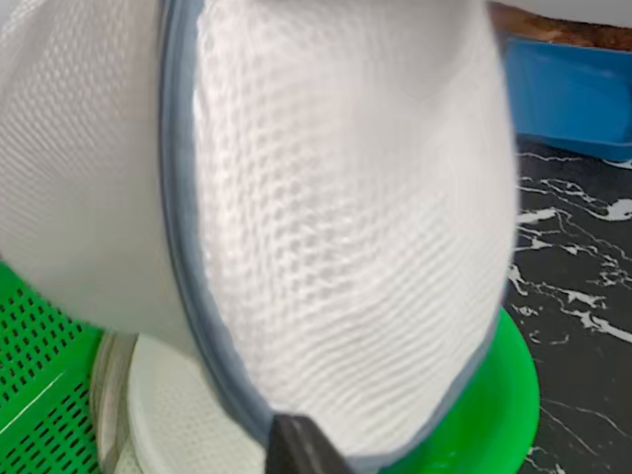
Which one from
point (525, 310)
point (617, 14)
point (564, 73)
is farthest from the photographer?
point (617, 14)

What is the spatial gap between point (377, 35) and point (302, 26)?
0.076 feet

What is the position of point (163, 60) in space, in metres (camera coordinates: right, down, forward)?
(-0.030, -0.033, 0.120)

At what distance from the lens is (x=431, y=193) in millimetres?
175

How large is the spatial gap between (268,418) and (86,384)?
0.32m

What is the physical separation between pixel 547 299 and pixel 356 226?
383mm

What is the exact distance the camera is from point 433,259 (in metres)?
0.18

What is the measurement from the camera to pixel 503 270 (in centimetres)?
20.6

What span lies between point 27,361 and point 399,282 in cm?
31.8

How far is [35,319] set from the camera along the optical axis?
0.40 m

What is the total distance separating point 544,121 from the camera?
61.2cm

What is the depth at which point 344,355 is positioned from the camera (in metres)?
0.17

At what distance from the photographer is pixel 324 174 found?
14.9 cm

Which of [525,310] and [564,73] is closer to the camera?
[525,310]

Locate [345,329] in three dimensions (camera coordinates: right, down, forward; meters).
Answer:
(0.005, 0.019, 0.164)

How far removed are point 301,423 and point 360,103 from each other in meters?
0.08

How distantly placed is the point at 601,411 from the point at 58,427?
0.33 m

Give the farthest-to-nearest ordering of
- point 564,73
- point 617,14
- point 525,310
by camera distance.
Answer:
1. point 617,14
2. point 564,73
3. point 525,310

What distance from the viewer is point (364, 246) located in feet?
0.53

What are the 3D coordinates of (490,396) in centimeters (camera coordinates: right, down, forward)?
(7.7, 6.9, 37.2)

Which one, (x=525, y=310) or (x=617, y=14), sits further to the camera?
(x=617, y=14)

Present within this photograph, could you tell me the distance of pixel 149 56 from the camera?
0.399 ft
